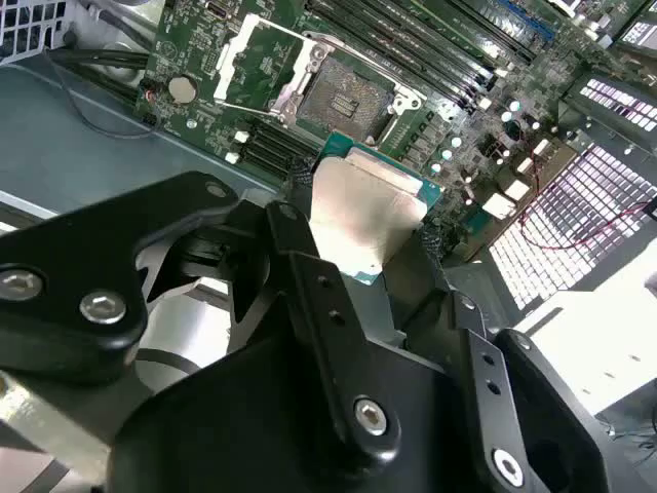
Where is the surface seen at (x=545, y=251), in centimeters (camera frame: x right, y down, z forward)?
(15.7, 0.5, 29.0)

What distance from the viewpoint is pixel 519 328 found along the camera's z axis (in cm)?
26.9

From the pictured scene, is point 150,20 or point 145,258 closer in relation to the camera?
point 145,258

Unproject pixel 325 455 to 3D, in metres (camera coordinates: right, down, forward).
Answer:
(0.000, 0.031, 0.060)

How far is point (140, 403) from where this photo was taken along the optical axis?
6.2 centimetres

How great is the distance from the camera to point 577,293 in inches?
9.37

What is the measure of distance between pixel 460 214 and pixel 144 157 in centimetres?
26.7

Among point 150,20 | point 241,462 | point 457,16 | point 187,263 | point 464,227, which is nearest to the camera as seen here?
point 241,462

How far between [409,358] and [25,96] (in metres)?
0.319

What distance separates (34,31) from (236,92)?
134 millimetres

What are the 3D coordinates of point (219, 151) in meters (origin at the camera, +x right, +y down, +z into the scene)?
(-0.090, -0.078, 0.340)

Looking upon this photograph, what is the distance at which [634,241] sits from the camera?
0.739 feet

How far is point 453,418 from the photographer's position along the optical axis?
0.262 feet

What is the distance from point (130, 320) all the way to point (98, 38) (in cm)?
33.2

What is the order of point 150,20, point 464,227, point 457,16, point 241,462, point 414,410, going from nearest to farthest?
point 241,462, point 414,410, point 457,16, point 150,20, point 464,227

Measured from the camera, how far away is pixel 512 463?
0.068 metres

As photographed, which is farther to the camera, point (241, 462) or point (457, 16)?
point (457, 16)

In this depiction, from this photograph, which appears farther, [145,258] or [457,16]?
[457,16]

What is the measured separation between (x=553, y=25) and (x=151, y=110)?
300mm

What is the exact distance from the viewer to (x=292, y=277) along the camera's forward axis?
0.086 meters

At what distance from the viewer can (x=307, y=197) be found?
134mm

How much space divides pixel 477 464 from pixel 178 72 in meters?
0.321

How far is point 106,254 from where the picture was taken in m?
0.071
